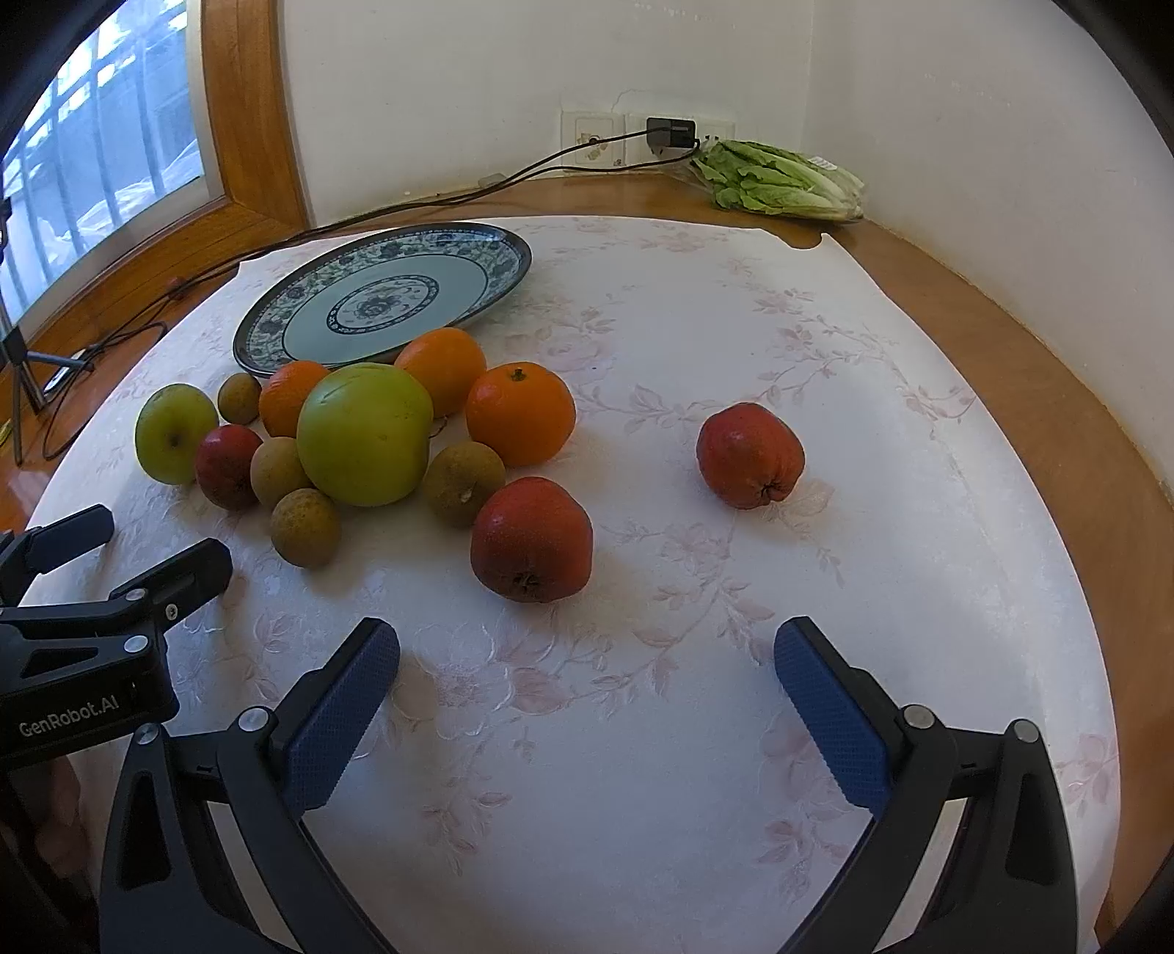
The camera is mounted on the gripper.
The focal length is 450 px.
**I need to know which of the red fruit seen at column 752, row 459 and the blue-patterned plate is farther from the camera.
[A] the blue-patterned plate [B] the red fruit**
A

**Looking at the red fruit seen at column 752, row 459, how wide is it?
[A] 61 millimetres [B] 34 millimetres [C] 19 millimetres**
B

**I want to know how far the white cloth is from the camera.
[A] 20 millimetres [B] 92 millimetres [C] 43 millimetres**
B

